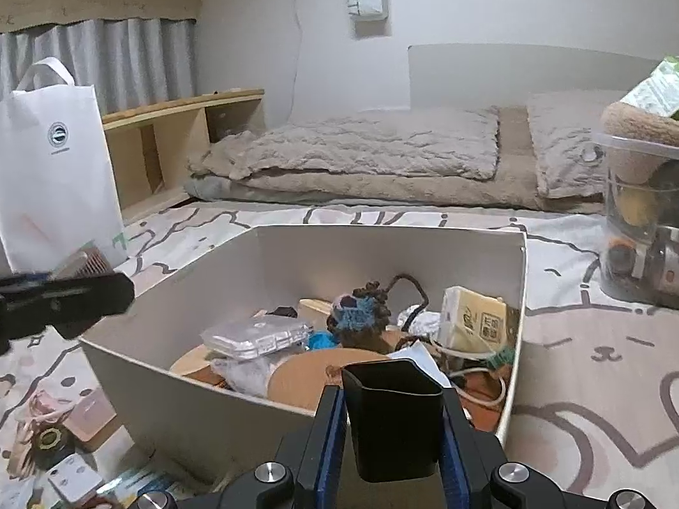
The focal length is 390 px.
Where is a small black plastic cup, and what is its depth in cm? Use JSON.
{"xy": [395, 405], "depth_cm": 10.2}
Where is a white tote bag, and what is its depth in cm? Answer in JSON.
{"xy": [66, 186], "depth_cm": 47.5}
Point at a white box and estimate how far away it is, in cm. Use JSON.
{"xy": [208, 428], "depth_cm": 20.0}
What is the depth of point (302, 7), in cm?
108.5
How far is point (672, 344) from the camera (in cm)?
35.1
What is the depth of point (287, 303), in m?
0.475
